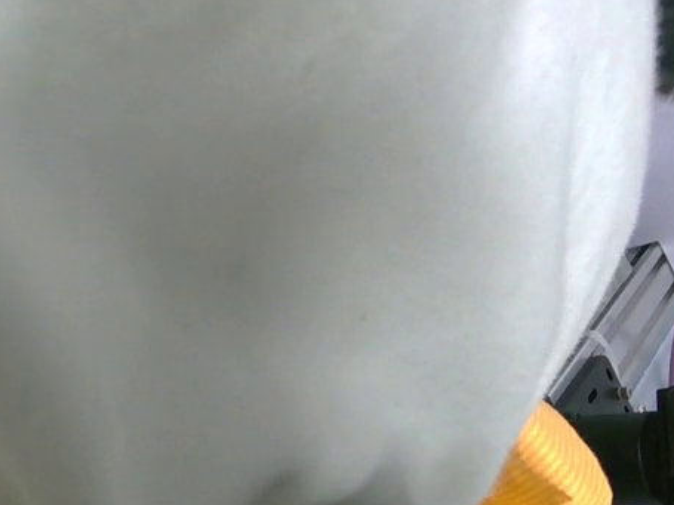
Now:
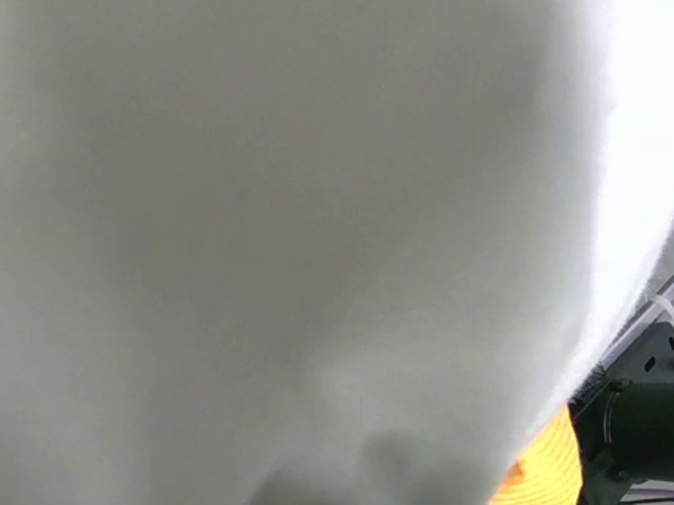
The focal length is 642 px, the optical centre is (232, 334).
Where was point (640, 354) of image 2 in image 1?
[583, 387]
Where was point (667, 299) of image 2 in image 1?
[600, 333]
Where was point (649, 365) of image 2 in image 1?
[592, 396]
